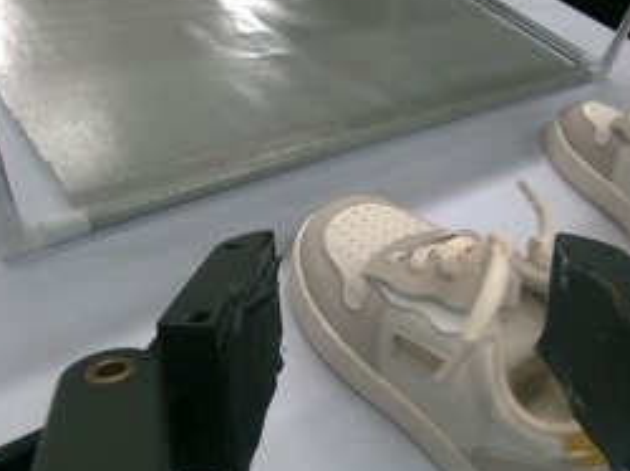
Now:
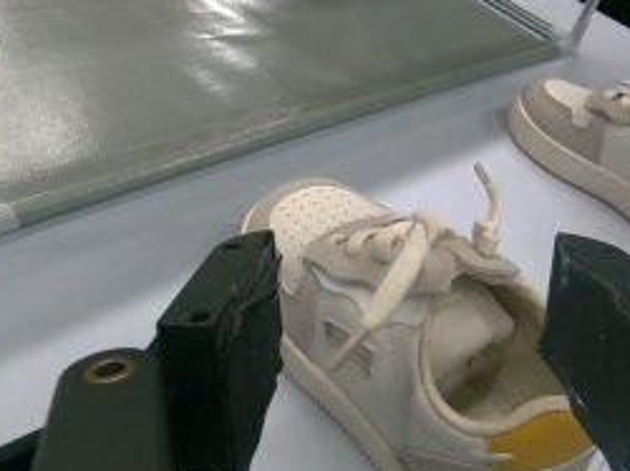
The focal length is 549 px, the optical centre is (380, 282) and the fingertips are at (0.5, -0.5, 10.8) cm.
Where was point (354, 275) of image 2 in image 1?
[421, 291]
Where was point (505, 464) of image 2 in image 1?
[580, 461]
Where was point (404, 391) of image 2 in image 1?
[482, 398]
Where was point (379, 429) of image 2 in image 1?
[448, 432]
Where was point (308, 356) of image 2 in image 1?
[374, 367]
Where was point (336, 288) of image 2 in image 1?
[405, 303]
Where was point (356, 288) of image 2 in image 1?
[425, 303]
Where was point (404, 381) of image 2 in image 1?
[481, 388]
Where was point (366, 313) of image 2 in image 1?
[440, 327]
